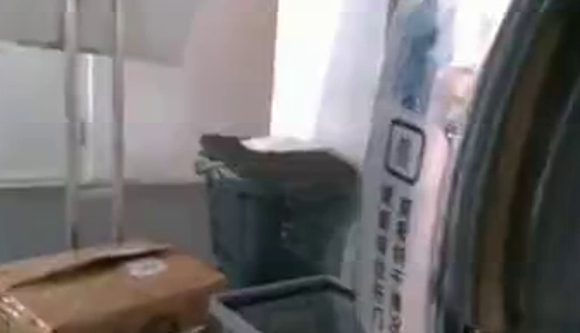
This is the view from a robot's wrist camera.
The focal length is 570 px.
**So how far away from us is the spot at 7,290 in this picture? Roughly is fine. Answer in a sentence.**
The distance between the lens and the spot at 7,290 is 93 cm.

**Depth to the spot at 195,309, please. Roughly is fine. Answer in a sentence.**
Relative to the camera, the spot at 195,309 sits at a depth of 104 cm.

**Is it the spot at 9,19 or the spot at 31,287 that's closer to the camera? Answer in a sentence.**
Checking the spot at 9,19 against the spot at 31,287, the one with less depth is the spot at 31,287.

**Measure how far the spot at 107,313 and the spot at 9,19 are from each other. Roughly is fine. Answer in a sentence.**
The straight-line distance between the spot at 107,313 and the spot at 9,19 is 63 cm.

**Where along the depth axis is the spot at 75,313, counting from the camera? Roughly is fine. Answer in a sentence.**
From the lens, the spot at 75,313 is about 88 cm away.

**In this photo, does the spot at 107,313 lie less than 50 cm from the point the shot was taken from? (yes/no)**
no

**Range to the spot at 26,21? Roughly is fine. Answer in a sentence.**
The spot at 26,21 lies at roughly 116 cm from the camera.

